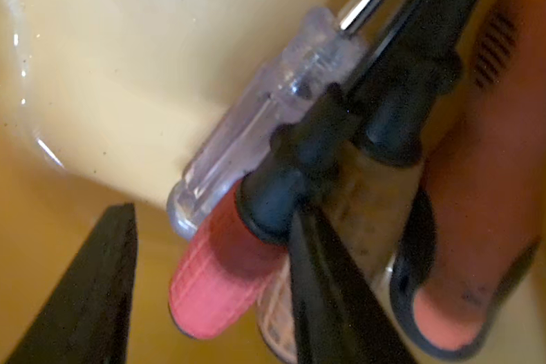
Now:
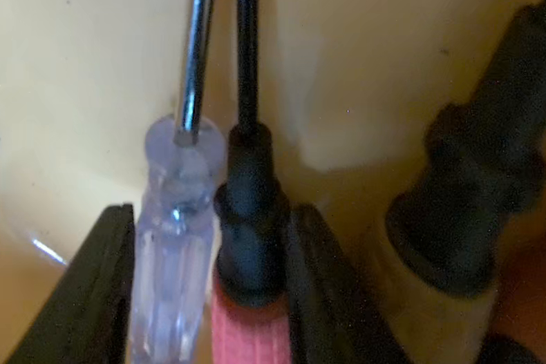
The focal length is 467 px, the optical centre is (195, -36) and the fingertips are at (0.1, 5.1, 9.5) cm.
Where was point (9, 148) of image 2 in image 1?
[33, 68]
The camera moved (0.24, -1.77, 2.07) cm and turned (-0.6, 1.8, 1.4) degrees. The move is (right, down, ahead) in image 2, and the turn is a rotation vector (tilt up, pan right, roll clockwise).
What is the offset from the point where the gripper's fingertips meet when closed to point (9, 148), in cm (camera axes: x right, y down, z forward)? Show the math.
Match in image 1: (33, 68)
Lens distortion: small
With the camera's turn undone = (33, 68) rotated by (0.6, -1.8, -1.4) degrees = (19, 68)
Disparity in y = 68 - 148 = -80 px
Pixels from centre = 68 - (-36) = 104 px
Depth = (focal length * move down - pixels from centre * move ahead) / disparity = (467 * (-1.77) - 104 * 2.07) / (-80) = (-826.59 - 215.28) / (-80) = -1041.87 / (-80) = 13.0 cm
Right of the camera ~ -5.2 cm
Down from the camera ~ 4.8 cm
From the fingertips = (right, down, depth) - fingertips = (-5.2, 4.8, 13.0) - (0.1, 5.1, 9.5) = (-5.3, -0.3, 3.5) cm
Would closing now pinch that exact spot? no
